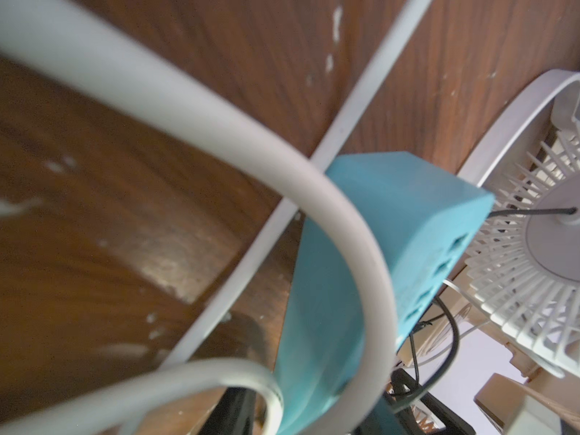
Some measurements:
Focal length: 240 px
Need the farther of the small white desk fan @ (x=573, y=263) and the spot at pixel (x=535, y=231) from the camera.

The spot at pixel (x=535, y=231)

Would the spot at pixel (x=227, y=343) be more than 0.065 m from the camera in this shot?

Yep

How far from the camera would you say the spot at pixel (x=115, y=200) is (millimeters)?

45 mm

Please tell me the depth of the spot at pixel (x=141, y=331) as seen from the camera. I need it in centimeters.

6.2 cm

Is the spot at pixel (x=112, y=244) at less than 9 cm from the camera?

Yep

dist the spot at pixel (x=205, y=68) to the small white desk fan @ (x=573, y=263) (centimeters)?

18.3 cm

